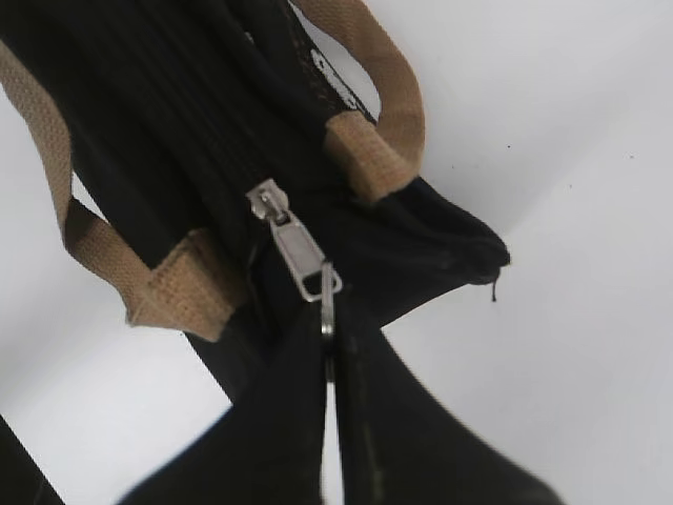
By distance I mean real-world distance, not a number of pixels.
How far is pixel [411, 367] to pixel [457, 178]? approx. 12.4 centimeters
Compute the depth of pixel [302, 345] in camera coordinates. approx. 9.4 centimeters
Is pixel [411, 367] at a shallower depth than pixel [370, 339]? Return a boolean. false
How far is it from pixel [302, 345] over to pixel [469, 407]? approx. 26.8 centimeters
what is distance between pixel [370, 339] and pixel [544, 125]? approx. 27.0 centimeters
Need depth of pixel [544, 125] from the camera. approx. 32.2 centimeters
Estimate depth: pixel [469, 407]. approx. 33.0 centimeters
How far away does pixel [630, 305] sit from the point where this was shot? approx. 32.2 centimeters
